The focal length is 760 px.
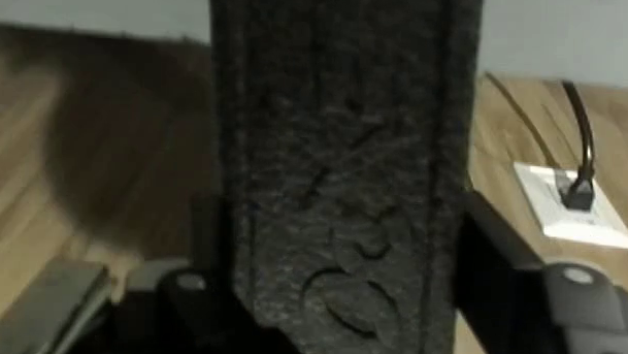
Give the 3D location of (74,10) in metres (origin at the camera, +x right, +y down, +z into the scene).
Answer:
(-0.075, -0.052, 0.229)

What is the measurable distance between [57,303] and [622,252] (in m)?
0.658

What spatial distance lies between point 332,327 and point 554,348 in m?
0.066

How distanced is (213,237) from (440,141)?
0.166ft

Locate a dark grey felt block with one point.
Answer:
(350, 29)

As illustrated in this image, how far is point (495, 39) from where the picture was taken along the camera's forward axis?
0.228m

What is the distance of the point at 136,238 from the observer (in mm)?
624

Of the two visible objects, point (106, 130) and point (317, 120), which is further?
point (106, 130)

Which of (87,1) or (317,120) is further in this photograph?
(87,1)

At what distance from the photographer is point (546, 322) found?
12.3cm

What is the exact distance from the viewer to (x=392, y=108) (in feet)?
0.509

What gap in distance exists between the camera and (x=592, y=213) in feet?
2.442

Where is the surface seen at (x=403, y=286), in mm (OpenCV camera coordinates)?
(18, 23, 164)

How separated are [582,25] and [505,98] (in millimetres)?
796

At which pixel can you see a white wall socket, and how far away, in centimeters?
(591, 223), 72.9 centimeters

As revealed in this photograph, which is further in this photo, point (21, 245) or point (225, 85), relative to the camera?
point (21, 245)

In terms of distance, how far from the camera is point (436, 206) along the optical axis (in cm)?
16.0

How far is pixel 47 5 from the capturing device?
0.228 m

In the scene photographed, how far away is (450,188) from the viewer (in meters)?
0.159
